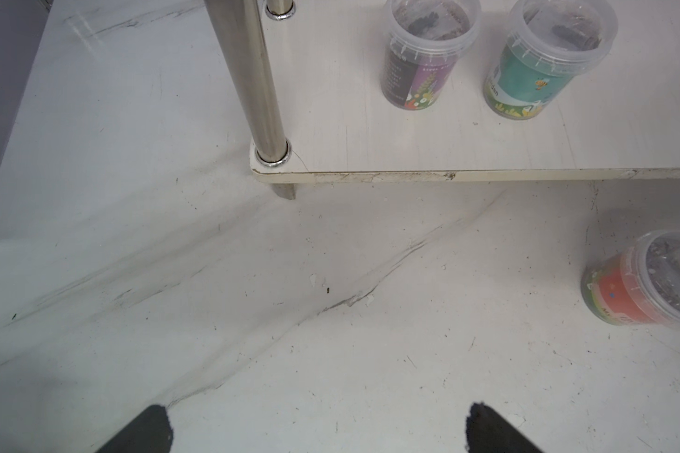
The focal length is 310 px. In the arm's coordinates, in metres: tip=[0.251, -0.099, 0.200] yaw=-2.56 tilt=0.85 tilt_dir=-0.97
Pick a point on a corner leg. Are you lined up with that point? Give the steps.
Corner leg: at (287, 193)
Where the gripper would land, going straight down: (325, 396)
Offset right in the picture: about -0.037 m
Offset up in the picture: about 0.176 m
Picture right, in the arm's axes = (cos(yaw), sin(yaw)) = (cos(-2.56), sin(-2.56)) = (-0.836, -0.549)
Picture up, in the arm's axes = (-sin(yaw), cos(yaw)) = (0.549, -0.836)
Move = offset right * picture right + offset up * picture up = -0.037 * (-0.836, -0.549) + 0.176 * (0.549, -0.836) = (0.128, -0.127) m
Target = tip + move = (0.251, -0.099) + (0.128, -0.127) = (0.379, -0.226) m
Length of the move = sqrt(0.128^2 + (-0.127)^2) = 0.180 m
Lined up (within 0.02 m)? 0.180 >= 0.02, so no
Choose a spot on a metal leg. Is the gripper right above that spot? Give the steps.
Metal leg: at (228, 1)
Where the gripper would land, going straight down: (325, 396)
Offset right in the picture: about -0.041 m
Offset up in the picture: about 0.161 m
Picture right, in the arm's axes = (cos(yaw), sin(yaw)) = (cos(-2.56), sin(-2.56)) = (-0.836, -0.549)
Picture up, in the arm's axes = (-sin(yaw), cos(yaw)) = (0.549, -0.836)
Move = offset right * picture right + offset up * picture up = -0.041 * (-0.836, -0.549) + 0.161 * (0.549, -0.836) = (0.123, -0.112) m
Target = tip + move = (0.251, -0.099) + (0.123, -0.112) = (0.374, -0.211) m
Length of the move = sqrt(0.123^2 + (-0.112)^2) = 0.166 m
Lined up (within 0.02 m)? 0.166 >= 0.02, so no
